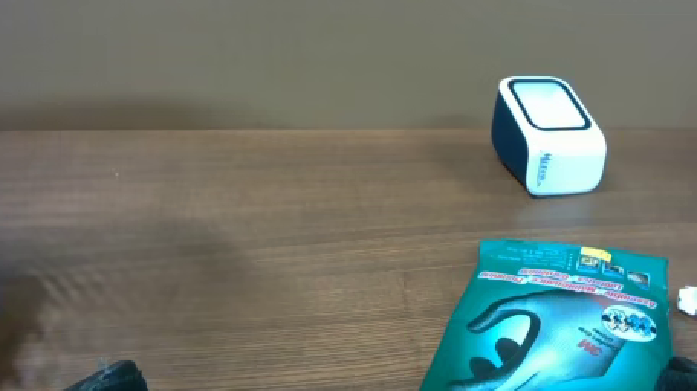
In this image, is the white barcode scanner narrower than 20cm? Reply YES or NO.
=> YES
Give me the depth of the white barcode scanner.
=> 47.9cm
